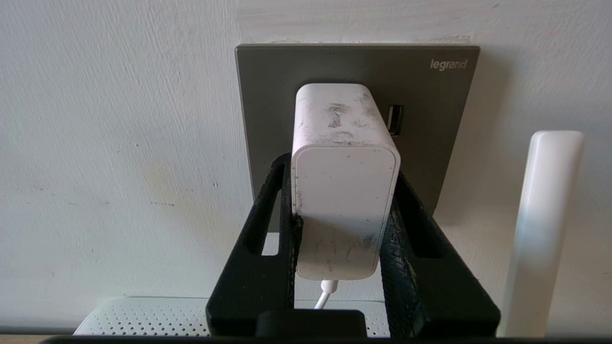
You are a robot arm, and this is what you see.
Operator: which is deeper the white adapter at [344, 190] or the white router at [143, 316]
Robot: It's the white router.
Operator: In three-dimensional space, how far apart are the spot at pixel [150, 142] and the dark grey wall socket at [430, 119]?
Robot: Roughly 0.129 metres in a straight line.
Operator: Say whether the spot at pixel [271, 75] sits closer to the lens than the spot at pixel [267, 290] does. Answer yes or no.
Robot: no
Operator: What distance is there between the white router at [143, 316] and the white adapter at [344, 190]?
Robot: Around 0.181 metres, point to point.
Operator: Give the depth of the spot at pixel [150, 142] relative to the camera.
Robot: About 0.151 metres from the camera.
